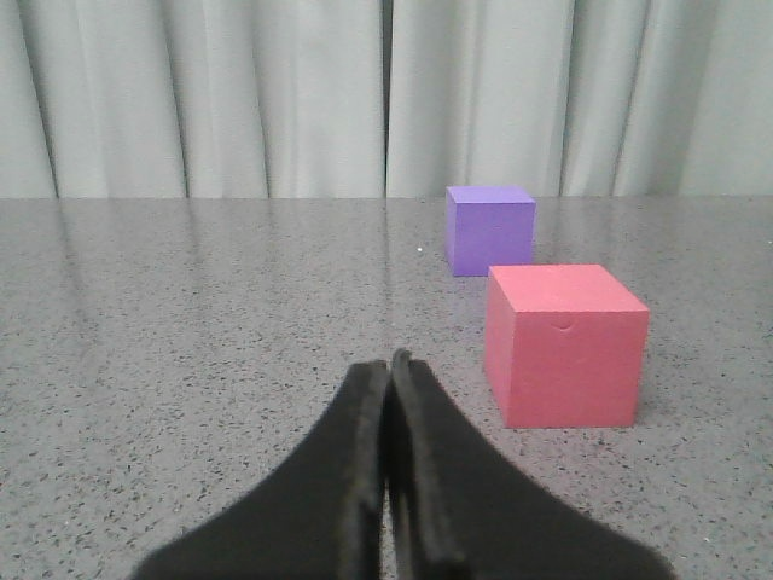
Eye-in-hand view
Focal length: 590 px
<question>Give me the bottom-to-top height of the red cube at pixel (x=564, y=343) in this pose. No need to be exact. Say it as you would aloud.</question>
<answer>Six centimetres</answer>
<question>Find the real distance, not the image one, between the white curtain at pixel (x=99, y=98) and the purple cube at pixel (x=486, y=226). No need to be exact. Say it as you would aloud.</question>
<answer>Forty-seven centimetres</answer>
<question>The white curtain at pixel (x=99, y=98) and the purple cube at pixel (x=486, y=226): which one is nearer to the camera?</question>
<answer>The purple cube</answer>
